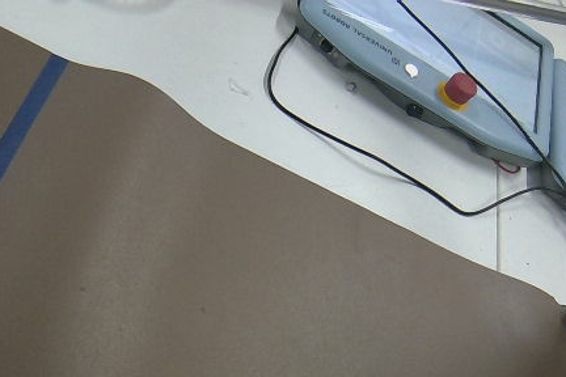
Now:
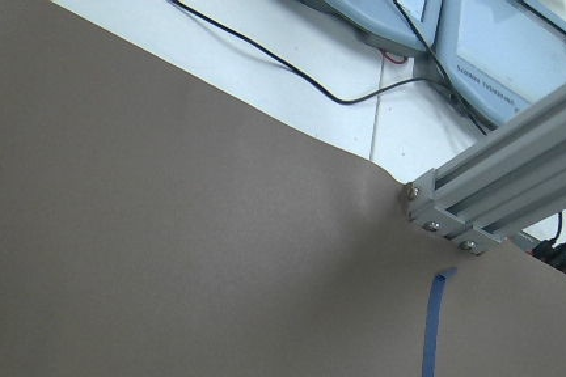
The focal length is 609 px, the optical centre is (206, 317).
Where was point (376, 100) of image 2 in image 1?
[496, 210]
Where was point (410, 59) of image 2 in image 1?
[523, 168]
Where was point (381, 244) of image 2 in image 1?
[555, 371]
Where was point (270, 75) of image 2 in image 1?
[396, 189]
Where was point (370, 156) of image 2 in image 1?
[496, 266]
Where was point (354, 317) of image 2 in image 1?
out of view
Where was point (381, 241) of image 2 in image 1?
[554, 368]
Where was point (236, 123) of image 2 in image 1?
[405, 251]
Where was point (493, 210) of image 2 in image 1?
out of view
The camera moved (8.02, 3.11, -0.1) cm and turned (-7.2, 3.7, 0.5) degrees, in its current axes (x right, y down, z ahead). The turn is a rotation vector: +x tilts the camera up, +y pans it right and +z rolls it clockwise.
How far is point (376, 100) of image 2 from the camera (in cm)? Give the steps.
Match in image 1: (496, 210)
Lens distortion: small
Without the rotation = (496, 210) rotated by (7.2, -3.7, -0.5) degrees = (456, 131)
Disparity in x = 456 - 376 = 80 px
Pixels from centre = 456 - 206 = 250 px
Depth = (focal length * move right - pixels from centre * move ahead) / disparity = (609 * 8.02 - 250 * (-0.1)) / 80 = (4884.18 - (-25)) / 80 = 4909.18 / 80 = 61.4 cm
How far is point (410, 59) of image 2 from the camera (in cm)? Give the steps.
Match in image 1: (523, 168)
Lens distortion: small
Without the rotation = (523, 168) rotated by (7.2, -3.7, -0.5) degrees = (484, 87)
Disparity in x = 484 - 410 = 74 px
Pixels from centre = 484 - 206 = 278 px
Depth = (focal length * move right - pixels from centre * move ahead) / disparity = (609 * 8.02 - 278 * (-0.1)) / 74 = (4884.18 - (-27.8)) / 74 = 4911.98 / 74 = 66.4 cm
